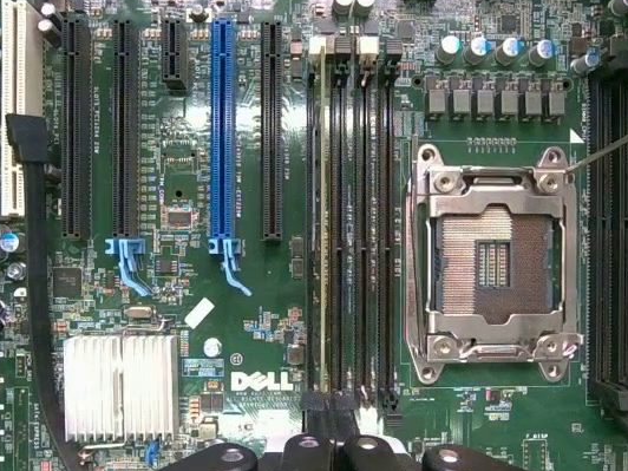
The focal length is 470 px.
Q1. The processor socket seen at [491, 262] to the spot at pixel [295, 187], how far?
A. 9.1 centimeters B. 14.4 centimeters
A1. A

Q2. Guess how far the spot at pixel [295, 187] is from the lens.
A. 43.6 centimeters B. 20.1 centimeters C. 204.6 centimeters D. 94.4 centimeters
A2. B

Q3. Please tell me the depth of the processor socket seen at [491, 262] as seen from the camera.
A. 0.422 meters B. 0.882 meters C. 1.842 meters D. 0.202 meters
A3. D

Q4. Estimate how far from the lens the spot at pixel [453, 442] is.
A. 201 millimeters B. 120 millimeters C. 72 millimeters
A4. A

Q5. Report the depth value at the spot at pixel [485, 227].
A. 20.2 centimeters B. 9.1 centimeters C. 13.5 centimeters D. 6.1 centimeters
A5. A

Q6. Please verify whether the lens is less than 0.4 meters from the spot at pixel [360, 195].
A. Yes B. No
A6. A

